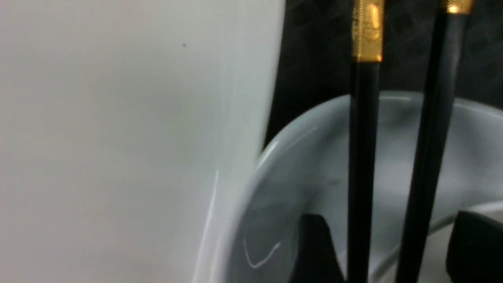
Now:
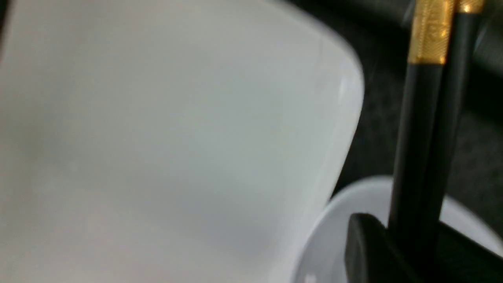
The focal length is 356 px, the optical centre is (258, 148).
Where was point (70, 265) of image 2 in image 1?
out of view
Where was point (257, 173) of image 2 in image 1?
[142, 141]
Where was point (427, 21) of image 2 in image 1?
moved
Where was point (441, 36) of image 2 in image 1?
moved
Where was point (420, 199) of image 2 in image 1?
on the gripper
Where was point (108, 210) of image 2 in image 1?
out of view
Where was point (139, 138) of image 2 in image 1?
out of view
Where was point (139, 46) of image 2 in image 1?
out of view
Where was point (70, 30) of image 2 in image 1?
out of view
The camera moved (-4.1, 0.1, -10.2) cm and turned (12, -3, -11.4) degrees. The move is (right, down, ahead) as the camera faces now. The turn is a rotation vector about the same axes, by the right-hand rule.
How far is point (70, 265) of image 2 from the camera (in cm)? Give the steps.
Same point in image 1: out of view, so can't triangulate
Estimated depth ~ 26.1 cm
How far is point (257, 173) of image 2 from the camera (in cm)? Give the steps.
Same point in image 1: (142, 141)
Lens distortion: small
Corrected for the turn = (142, 141) rotated by (-12, 3, 11.4) degrees = (157, 194)
Shift in x = 157 - 257 = -100 px
Pixels from centre = 157 - 258 = -101 px
Depth = (focal length * move right - pixels from centre * move ahead) / shift = (356 * (-4.1) - (-101) * (-10.2)) / (-100) = (-1459.6 - 1030.2) / (-100) = -2489.8 / (-100) = 24.9 cm
